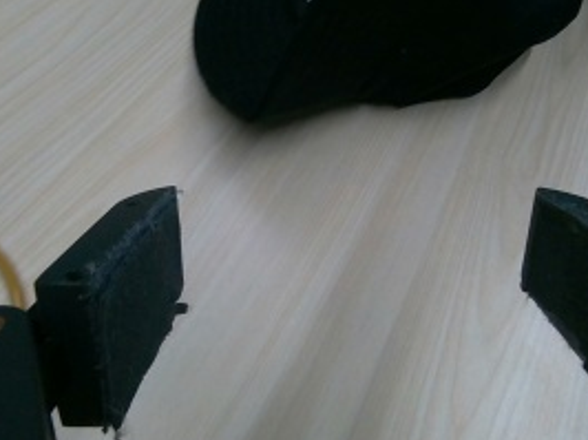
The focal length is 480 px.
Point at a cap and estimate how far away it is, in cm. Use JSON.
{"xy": [396, 9], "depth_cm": 23.0}
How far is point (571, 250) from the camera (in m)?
0.085
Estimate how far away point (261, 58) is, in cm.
28.7
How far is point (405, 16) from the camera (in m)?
0.235
